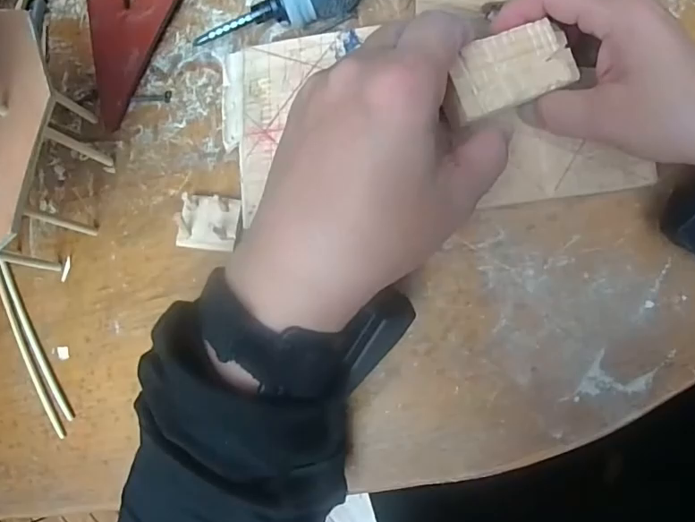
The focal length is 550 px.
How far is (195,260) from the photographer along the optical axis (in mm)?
312

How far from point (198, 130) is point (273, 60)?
0.062m

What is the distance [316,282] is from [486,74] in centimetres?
12.7

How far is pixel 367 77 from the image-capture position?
0.643 feet

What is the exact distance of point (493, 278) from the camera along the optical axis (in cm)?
28.4

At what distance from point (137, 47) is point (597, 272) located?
0.314m

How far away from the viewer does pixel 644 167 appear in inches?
10.40

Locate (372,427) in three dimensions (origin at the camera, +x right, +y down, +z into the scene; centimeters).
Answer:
(1.1, 8.9, 28.5)

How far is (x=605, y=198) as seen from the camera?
0.277m

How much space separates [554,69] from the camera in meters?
0.240

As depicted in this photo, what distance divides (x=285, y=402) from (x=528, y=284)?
0.145 m

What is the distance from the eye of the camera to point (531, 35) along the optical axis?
0.238 meters

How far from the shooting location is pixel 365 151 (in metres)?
0.195

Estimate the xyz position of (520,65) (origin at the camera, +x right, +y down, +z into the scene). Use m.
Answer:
(0.080, -0.092, 0.239)

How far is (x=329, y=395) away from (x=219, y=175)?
0.496 ft

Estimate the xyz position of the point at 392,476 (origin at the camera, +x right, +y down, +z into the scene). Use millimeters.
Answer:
(21, 117, 283)

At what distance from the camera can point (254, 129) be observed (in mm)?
305
